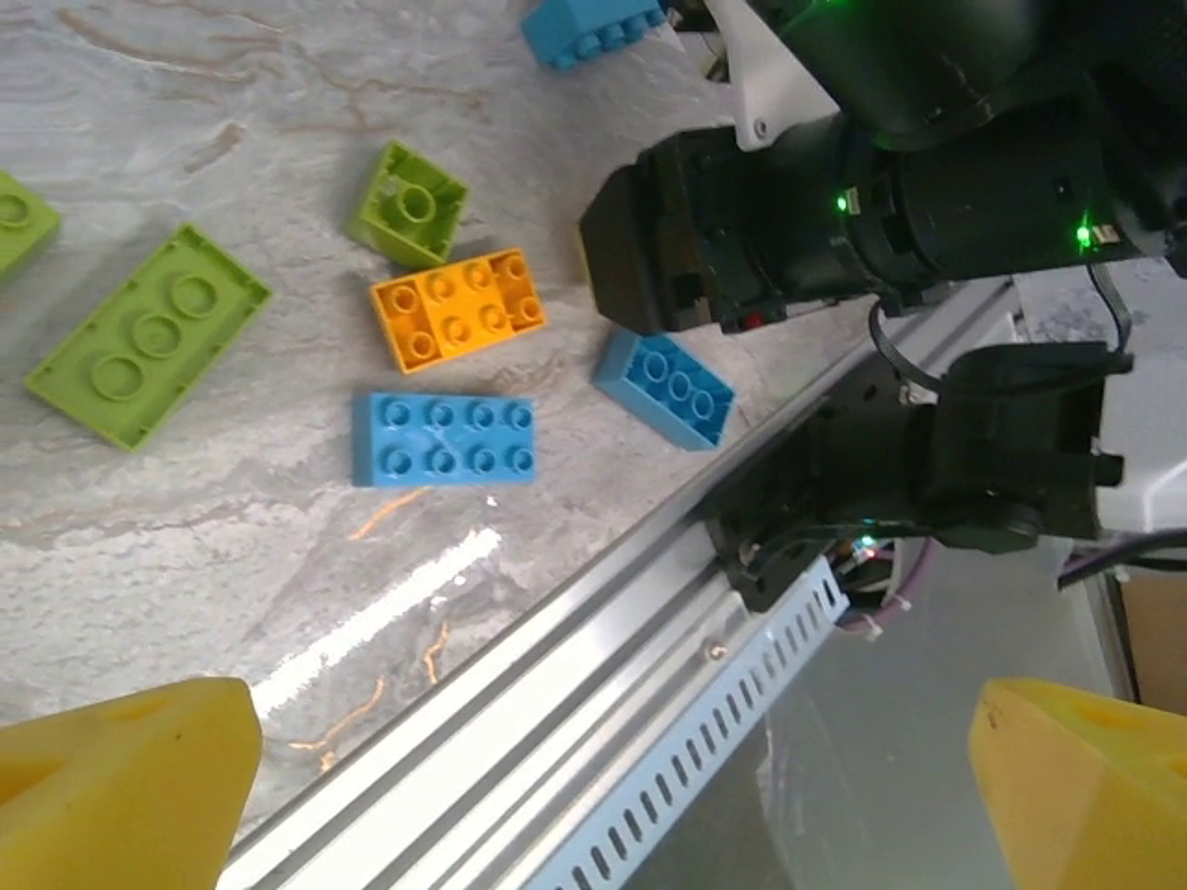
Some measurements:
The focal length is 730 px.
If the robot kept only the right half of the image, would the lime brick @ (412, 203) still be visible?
no

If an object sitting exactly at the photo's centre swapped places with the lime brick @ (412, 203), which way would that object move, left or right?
left

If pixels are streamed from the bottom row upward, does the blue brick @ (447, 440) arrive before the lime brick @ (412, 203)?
yes

